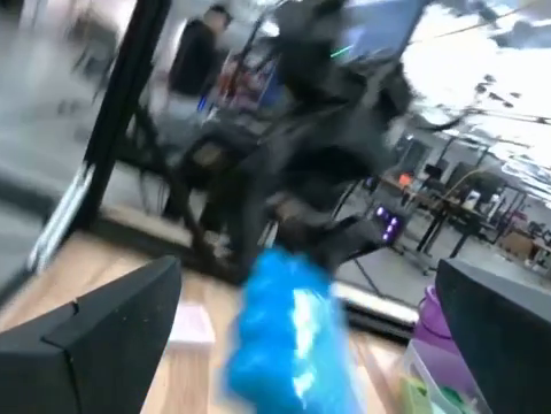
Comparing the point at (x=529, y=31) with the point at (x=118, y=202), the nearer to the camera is the point at (x=118, y=202).
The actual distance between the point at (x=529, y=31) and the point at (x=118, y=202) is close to 537cm.
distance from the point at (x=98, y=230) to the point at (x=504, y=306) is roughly 61cm
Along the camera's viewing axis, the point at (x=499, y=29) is 448cm out.
